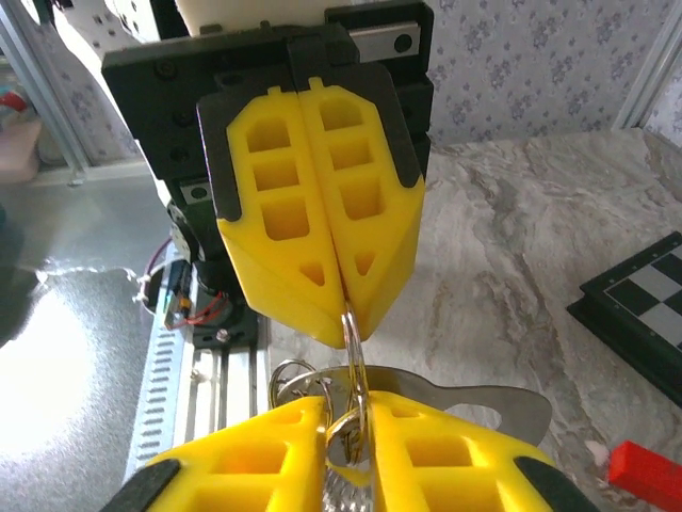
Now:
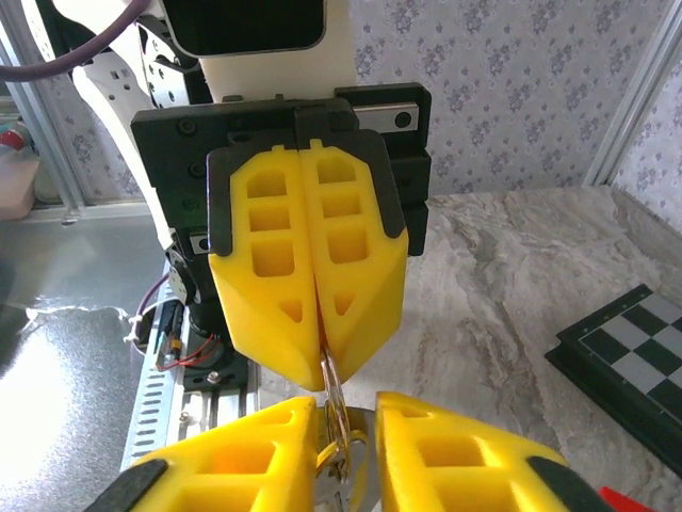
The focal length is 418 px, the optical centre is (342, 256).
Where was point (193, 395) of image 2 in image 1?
[203, 353]
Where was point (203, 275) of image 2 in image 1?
[203, 230]
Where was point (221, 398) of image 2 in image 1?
[231, 356]
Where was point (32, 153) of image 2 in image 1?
[35, 114]
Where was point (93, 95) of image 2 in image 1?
[78, 44]
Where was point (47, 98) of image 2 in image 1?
[40, 54]
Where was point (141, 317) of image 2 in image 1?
[149, 277]
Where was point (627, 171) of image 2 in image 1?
[662, 111]
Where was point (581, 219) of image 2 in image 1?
[609, 165]
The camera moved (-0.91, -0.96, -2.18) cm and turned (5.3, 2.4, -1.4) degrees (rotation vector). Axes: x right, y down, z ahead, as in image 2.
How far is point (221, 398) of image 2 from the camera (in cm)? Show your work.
In image 1: (231, 356)
Lens distortion: small
Without the rotation = (231, 356) rotated by (-5.3, -2.4, 1.4) degrees = (206, 396)
Disparity in x = 206 - 221 = -15 px
Pixels from centre = 206 - 342 = -136 px
Depth = (focal length * move right - pixels from centre * move ahead) / disparity = (418 * (-0.91) - (-136) * (-2.18)) / (-15) = (-380.38 - 296.48) / (-15) = -676.86 / (-15) = 45.1 cm
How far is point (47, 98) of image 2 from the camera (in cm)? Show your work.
In image 1: (40, 54)
Lens distortion: small
Without the rotation = (40, 54) rotated by (-5.3, -2.4, 1.4) degrees = (30, 87)
Disparity in x = 30 - 47 = -17 px
Pixels from centre = 30 - 342 = -312 px
Depth = (focal length * move right - pixels from centre * move ahead) / disparity = (418 * (-0.91) - (-312) * (-2.18)) / (-17) = (-380.38 - 680.16) / (-17) = -1060.54 / (-17) = 62.4 cm
